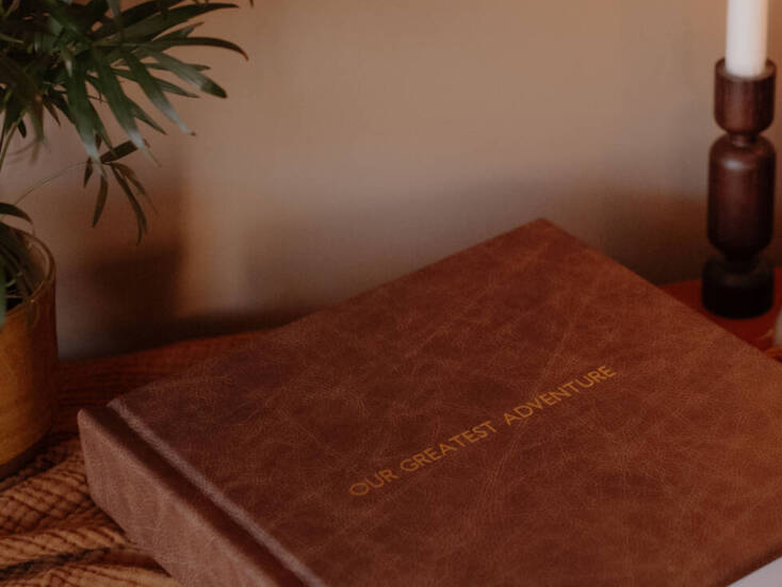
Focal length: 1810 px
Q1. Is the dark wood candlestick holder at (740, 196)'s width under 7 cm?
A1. Yes

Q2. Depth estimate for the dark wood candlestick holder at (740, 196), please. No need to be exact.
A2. 38 in

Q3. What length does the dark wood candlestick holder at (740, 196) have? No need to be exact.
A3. 5 in

